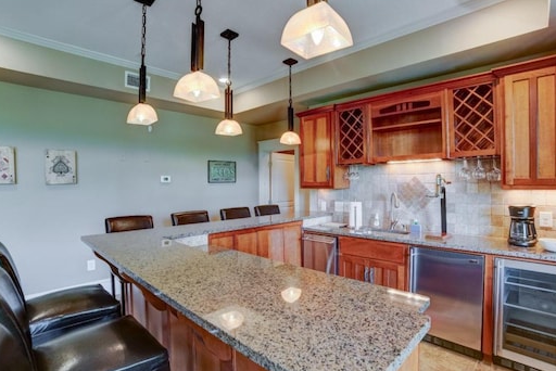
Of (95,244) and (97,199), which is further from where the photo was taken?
(97,199)

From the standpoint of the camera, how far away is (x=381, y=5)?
2323 mm

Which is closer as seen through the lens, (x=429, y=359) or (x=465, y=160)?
(x=429, y=359)

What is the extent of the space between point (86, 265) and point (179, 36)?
2.95 metres

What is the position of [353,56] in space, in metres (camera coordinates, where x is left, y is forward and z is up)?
(-0.81, 3.09, 1.38)

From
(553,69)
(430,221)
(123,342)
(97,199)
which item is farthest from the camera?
(97,199)

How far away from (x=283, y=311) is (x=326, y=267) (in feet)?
7.52

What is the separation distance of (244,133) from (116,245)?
3.69m

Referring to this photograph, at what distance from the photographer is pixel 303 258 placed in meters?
3.42

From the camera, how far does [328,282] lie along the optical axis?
1.31m

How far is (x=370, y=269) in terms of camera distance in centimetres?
284

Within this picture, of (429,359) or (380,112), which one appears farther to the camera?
(380,112)

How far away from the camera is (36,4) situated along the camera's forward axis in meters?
2.40

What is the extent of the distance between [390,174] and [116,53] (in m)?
3.33

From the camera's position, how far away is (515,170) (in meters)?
2.30

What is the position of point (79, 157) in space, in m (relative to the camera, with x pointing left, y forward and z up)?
(2.42, 3.72, 0.34)

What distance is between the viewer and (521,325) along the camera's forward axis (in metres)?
2.12

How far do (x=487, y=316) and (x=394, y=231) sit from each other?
3.48ft

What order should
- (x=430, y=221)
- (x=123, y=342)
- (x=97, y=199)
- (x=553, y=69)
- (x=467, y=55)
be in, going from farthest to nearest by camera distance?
(x=97, y=199), (x=430, y=221), (x=467, y=55), (x=553, y=69), (x=123, y=342)

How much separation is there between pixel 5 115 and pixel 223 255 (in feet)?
10.5

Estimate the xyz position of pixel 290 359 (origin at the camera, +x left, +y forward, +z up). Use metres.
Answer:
(-0.03, 0.73, -0.42)

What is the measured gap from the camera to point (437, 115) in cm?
292

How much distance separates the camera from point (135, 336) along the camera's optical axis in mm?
1354
